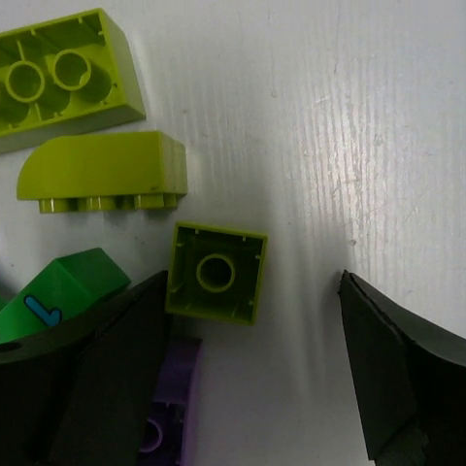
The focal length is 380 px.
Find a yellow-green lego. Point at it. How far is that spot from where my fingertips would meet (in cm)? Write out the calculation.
Where the fingertips would meet: pixel (256, 281), depth ≈ 14.9 cm
Yellow-green lego: pixel (116, 170), depth ≈ 11.8 cm
Forward = object depth - fingertip depth = 11.8 - 14.9 = -3.1 cm
Right of the fingertips ≈ -4.2 cm
Down from the fingertips ≈ -3.8 cm
Straight-line distance = sqrt(forward^2 + right^2 + down^2) = sqrt((-3.1)^2 + (-4.2)^2 + (-3.8)^2) = 6.5 cm
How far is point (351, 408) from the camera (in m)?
0.156
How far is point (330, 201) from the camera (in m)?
0.148
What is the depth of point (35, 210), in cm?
14.9
